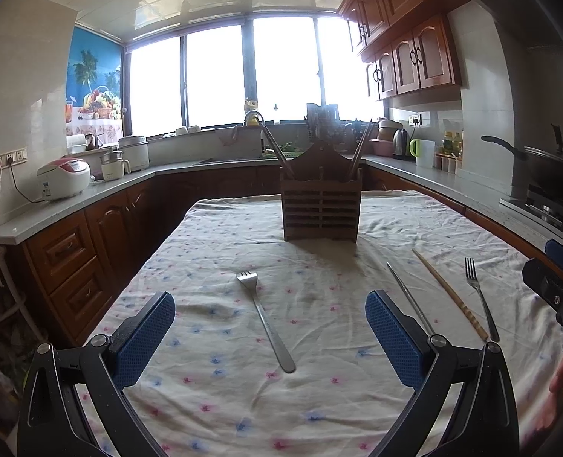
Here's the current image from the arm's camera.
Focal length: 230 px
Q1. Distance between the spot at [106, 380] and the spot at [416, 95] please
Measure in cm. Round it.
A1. 169 centimeters.

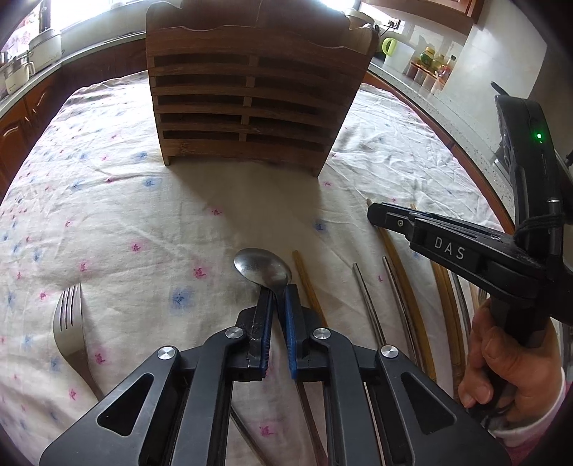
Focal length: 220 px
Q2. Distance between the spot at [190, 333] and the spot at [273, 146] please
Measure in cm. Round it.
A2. 14 centimeters.

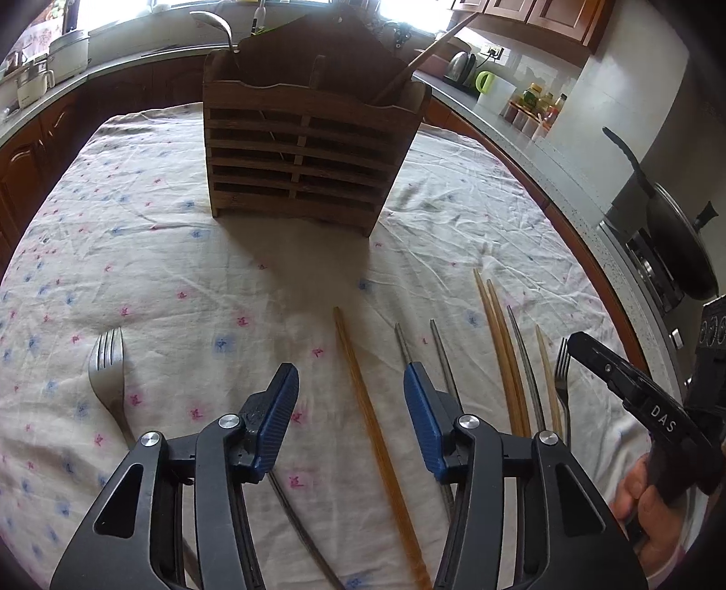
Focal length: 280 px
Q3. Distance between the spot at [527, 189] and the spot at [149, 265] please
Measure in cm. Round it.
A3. 65 centimeters.

